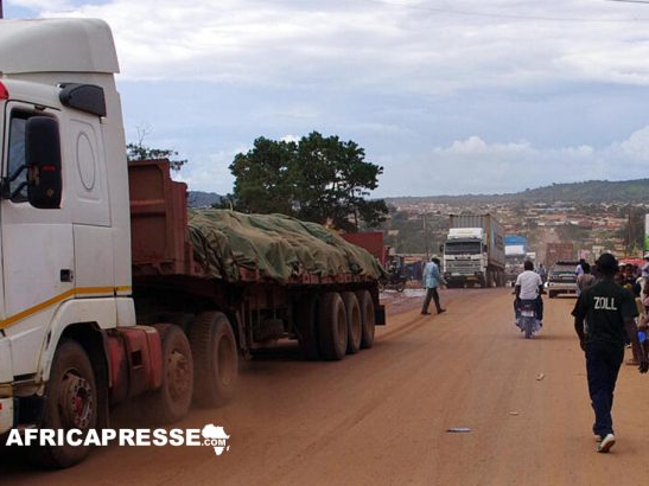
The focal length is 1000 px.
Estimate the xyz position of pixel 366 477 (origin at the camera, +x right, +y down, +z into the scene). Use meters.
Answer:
(0.33, 1.85, 7.85)

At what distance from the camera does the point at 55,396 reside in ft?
25.6

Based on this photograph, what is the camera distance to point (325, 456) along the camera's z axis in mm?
8641

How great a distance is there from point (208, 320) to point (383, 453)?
350 cm

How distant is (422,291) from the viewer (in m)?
50.1

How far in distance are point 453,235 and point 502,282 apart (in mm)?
13690

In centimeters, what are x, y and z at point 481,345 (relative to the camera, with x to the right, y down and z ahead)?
(307, 201, 1951)

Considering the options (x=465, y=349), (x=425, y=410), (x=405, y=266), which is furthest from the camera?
(x=405, y=266)

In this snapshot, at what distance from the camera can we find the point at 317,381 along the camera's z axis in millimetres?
14110

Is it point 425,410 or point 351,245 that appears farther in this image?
point 351,245

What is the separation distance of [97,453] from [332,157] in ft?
145

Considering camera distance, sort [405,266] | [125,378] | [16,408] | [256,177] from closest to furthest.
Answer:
[16,408]
[125,378]
[256,177]
[405,266]

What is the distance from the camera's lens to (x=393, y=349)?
62.5ft

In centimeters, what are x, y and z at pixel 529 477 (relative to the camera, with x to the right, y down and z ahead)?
(162, 185, 788)

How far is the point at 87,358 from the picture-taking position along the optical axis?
847 cm

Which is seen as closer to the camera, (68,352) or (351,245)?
(68,352)

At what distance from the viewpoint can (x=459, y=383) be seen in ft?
44.6

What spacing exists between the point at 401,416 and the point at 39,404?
4476 millimetres

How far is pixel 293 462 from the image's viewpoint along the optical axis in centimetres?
841

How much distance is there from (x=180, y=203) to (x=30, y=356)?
3.15 m

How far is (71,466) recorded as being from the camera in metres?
8.21

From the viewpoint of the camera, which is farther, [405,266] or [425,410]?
[405,266]

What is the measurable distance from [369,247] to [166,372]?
11.8m
